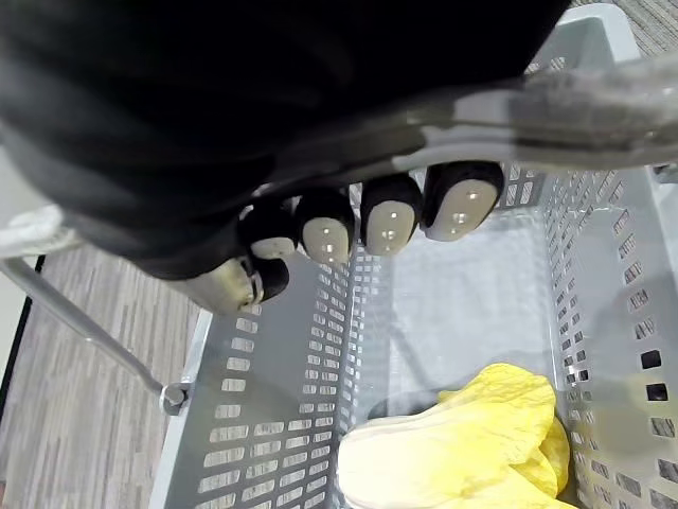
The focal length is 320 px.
When the spot at column 649, row 443 and the spot at column 542, row 210 are compared by distance to the camera, the closer is the spot at column 649, row 443.
Between the spot at column 373, row 295 and the spot at column 189, row 281, the one that lies farther from the camera is the spot at column 373, row 295.
In camera coordinates, the spot at column 402, row 174 has a depth of 0.07 m.
The spot at column 354, row 339 appears at a camera distance of 0.35 m.
Measured from the camera, the spot at column 372, row 161 is 0.07 m away.
The direct distance between the spot at column 542, row 210 and the spot at column 372, row 161 works out to 0.32 m.
A straight line from the spot at column 354, row 339 to the spot at column 649, row 443 would be 0.25 m long.
